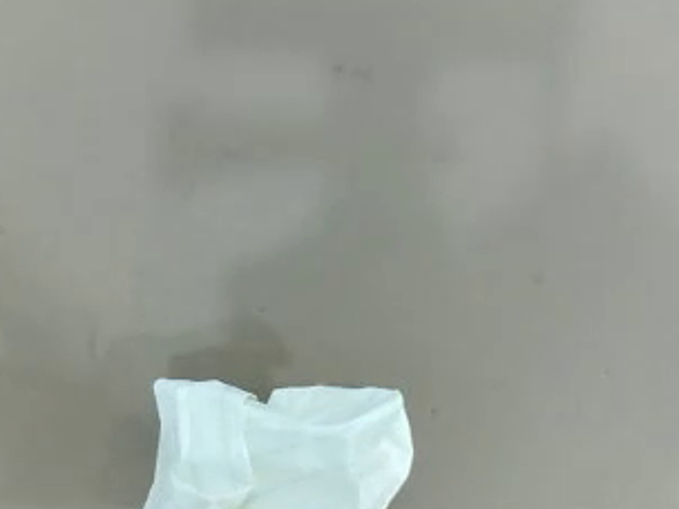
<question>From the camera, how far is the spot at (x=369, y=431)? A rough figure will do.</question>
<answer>6 inches</answer>
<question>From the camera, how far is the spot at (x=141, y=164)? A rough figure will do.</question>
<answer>7 inches</answer>
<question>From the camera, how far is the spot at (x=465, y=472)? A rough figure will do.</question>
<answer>7 inches</answer>
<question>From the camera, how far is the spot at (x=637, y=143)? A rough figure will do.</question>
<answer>7 inches</answer>
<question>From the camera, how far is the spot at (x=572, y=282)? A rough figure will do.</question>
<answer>7 inches</answer>
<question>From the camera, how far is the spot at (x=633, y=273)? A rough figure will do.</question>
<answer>7 inches</answer>
